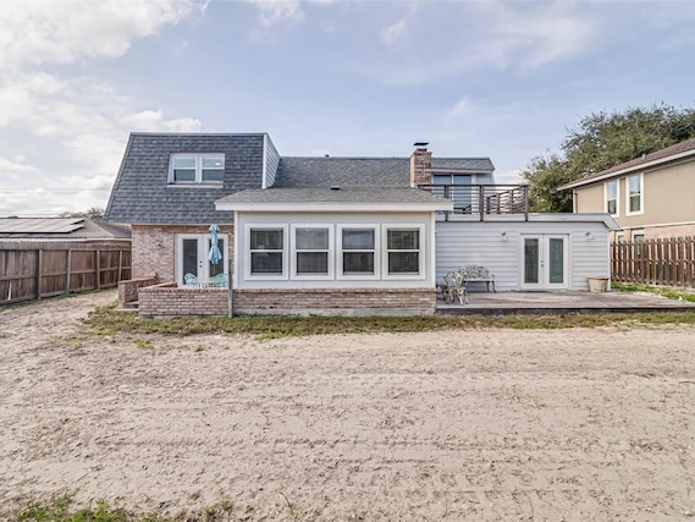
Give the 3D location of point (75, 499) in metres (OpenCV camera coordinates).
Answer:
(-1.94, 1.69, 2.84)

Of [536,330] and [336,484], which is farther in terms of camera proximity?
[536,330]

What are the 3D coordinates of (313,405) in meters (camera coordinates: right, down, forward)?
(-0.39, 1.64, 4.55)

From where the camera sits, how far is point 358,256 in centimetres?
1045

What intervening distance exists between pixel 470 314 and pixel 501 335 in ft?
6.67

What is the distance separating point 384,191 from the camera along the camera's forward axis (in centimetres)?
1200

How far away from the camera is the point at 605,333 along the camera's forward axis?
26.7 feet

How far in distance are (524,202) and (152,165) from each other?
1282 centimetres

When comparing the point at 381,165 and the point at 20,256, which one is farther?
the point at 381,165

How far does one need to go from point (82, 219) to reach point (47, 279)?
16.0 m

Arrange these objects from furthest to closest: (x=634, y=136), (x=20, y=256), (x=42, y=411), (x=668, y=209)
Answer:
(x=634, y=136) → (x=668, y=209) → (x=20, y=256) → (x=42, y=411)

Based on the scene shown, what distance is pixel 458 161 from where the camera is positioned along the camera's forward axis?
22544 mm

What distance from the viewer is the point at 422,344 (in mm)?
7374

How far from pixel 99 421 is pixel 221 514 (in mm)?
2284

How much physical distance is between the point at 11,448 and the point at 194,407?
1.59 meters

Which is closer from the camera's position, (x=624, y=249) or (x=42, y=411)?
(x=42, y=411)

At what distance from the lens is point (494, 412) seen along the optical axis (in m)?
4.28

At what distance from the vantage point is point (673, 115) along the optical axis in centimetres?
3007

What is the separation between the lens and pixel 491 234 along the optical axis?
527 inches

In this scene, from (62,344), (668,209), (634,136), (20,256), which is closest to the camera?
(62,344)

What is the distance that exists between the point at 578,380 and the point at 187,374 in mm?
5336

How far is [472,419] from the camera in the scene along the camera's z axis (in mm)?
4100

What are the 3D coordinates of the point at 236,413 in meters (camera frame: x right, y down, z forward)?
(-1.20, 1.65, 4.32)
